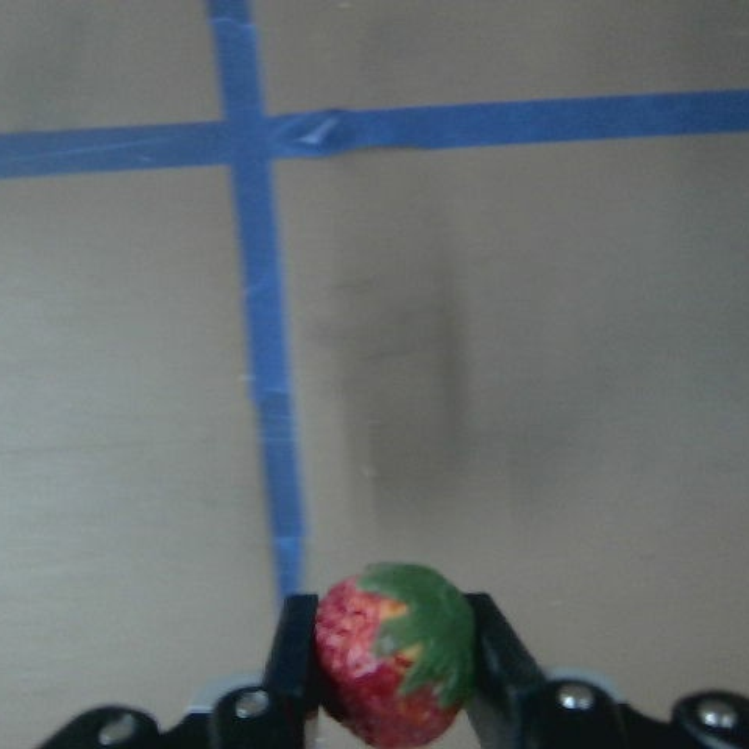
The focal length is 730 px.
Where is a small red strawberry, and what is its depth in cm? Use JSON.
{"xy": [395, 624], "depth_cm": 12.6}
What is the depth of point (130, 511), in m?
0.191
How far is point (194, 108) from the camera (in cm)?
17.1
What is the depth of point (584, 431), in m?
0.193
